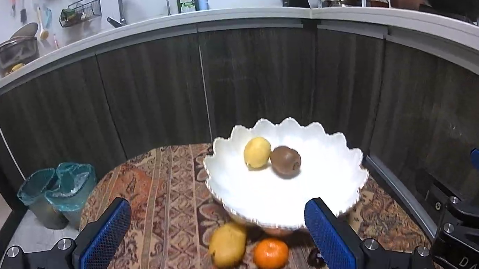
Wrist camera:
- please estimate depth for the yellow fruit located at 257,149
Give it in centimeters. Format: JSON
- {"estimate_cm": 40.2}
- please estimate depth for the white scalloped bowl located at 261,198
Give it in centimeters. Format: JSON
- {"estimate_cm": 35.6}
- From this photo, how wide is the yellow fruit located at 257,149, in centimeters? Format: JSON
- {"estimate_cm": 5.2}
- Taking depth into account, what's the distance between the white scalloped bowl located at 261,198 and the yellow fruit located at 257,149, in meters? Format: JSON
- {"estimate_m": 0.095}
